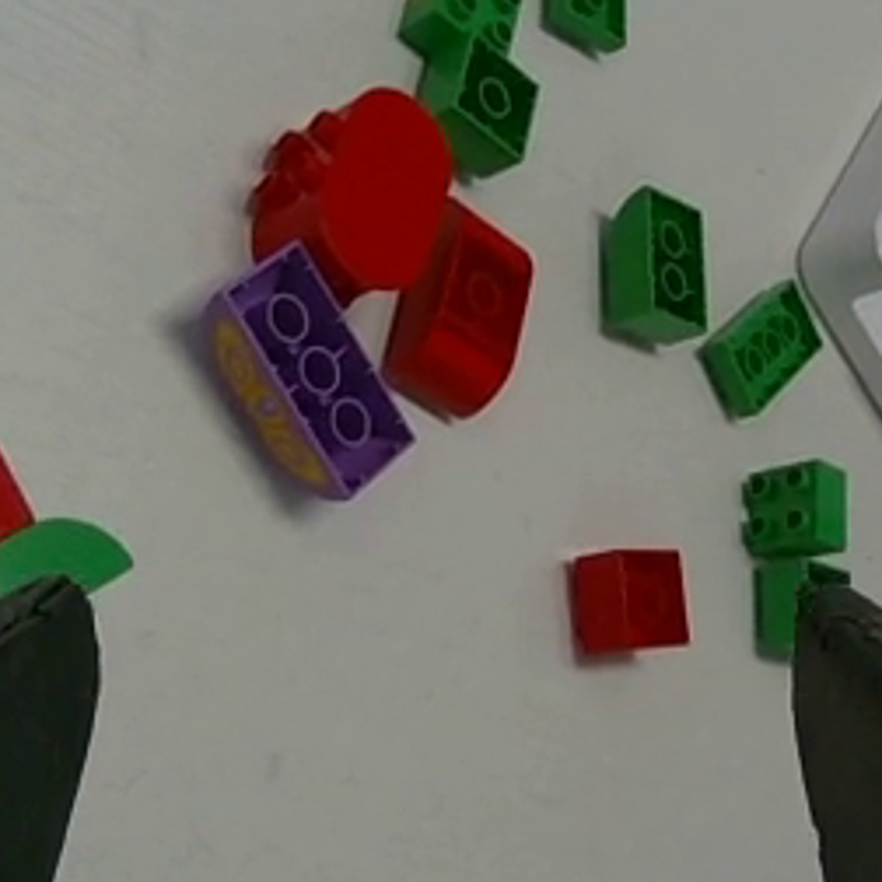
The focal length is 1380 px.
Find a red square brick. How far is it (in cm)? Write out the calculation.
Position in the image: (628, 600)
Opposite edges: (568, 610), (683, 597)
Apparent size = sqrt((683 - 568)**2 + (610 - 597)**2) = 116 px
Real size ~ 3.8 cm
Depth = focal length * real size / apparent size = 1380 * 3.8 / 116 = 45.2 cm
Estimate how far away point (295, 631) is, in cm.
36.7
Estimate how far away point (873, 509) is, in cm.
59.2
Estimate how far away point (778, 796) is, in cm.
50.5
